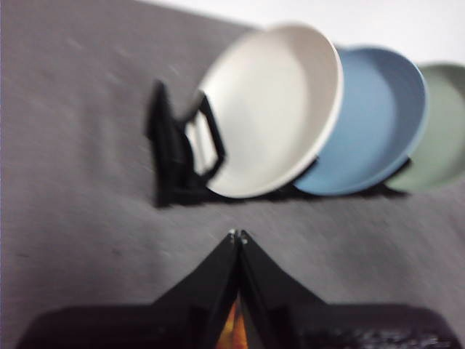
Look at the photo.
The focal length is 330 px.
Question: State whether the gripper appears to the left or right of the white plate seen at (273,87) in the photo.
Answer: left

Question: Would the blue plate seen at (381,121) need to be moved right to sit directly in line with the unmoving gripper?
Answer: No.

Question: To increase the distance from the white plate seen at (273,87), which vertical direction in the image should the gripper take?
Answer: down

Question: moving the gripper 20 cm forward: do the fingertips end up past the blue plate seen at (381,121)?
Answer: No.

